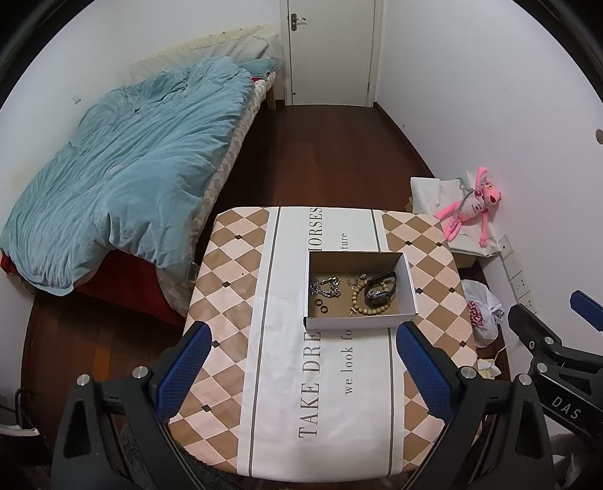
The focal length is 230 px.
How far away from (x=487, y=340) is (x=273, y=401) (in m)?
0.84

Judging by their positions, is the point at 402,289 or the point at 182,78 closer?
the point at 402,289

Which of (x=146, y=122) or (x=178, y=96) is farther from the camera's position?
(x=178, y=96)

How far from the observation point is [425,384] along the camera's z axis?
0.241ft

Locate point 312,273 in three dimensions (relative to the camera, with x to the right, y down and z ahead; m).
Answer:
(0.022, 0.054, 0.444)

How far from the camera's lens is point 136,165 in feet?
1.42

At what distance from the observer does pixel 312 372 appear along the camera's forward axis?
33.7 centimetres

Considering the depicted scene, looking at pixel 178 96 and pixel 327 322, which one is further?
pixel 178 96

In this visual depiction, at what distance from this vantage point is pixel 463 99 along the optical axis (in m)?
0.78

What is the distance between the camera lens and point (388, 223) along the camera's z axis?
524mm

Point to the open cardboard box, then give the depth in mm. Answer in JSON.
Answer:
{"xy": [359, 292], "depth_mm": 420}

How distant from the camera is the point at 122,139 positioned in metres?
0.74

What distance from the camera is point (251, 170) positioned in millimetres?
1399

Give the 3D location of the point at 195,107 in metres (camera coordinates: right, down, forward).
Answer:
(-0.427, -0.562, 0.752)

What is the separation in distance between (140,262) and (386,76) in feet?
7.57

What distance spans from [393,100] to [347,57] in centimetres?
63.7

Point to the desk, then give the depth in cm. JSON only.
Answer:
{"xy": [232, 302], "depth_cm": 41.3}

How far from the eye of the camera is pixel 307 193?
125.7cm

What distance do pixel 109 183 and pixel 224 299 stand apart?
399 millimetres
